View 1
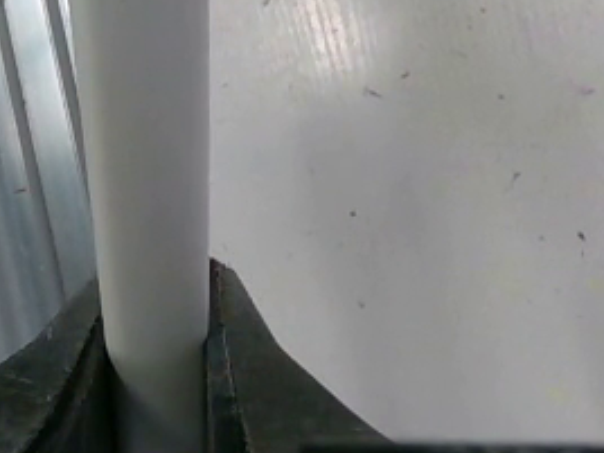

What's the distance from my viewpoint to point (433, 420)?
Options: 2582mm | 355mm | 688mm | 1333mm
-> 355mm
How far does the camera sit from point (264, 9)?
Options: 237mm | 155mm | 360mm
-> 360mm
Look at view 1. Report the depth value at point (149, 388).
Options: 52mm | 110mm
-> 110mm
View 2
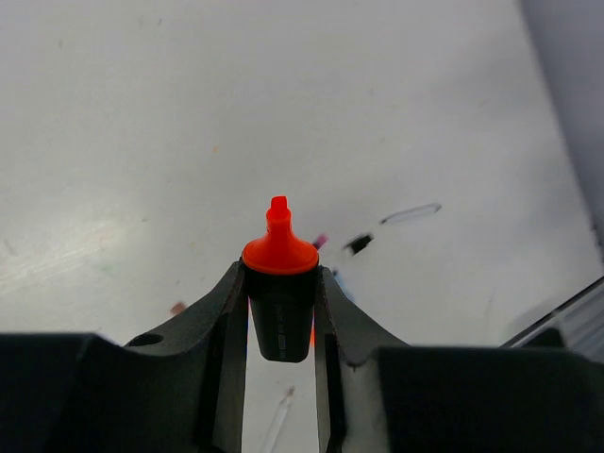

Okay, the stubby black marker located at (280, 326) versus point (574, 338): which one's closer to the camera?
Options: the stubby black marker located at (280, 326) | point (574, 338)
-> the stubby black marker located at (280, 326)
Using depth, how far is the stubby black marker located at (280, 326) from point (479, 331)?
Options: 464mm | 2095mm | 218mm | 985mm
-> 464mm
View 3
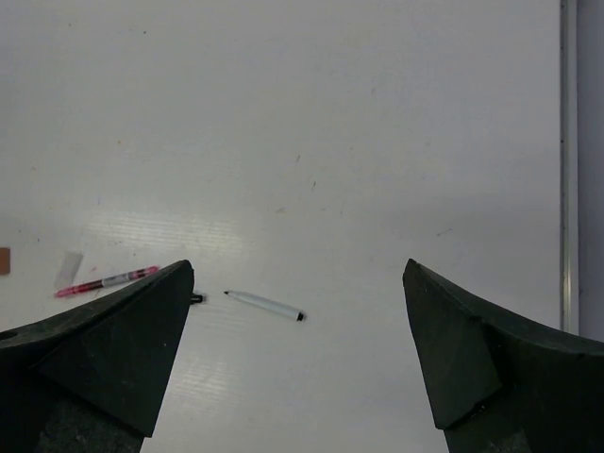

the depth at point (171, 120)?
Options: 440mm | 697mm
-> 440mm
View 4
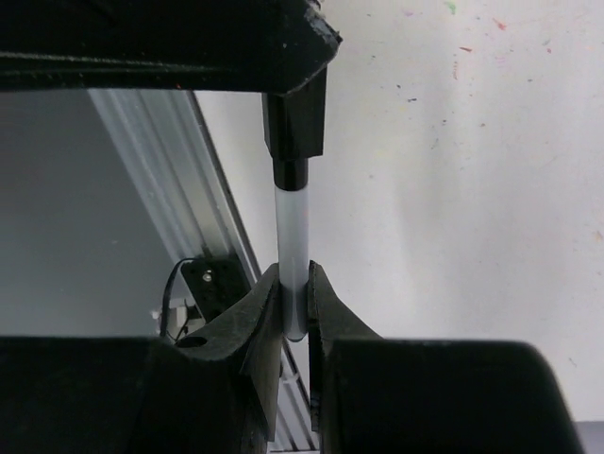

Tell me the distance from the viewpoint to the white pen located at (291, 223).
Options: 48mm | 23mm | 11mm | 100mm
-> 100mm
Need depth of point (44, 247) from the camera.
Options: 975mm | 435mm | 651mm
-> 435mm
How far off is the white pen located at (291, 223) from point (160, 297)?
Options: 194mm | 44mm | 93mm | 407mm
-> 407mm
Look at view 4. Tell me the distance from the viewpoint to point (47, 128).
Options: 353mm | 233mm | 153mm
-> 353mm
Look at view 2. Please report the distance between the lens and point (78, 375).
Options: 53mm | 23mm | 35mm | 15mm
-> 35mm
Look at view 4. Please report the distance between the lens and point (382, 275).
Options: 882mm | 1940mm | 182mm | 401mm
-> 401mm
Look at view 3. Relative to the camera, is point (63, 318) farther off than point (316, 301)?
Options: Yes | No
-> No
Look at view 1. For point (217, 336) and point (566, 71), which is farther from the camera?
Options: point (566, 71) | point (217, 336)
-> point (566, 71)
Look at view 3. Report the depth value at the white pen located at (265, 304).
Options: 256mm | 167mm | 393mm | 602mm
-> 393mm
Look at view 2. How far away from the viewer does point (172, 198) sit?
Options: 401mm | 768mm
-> 401mm
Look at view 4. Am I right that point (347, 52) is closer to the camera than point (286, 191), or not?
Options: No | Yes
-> No
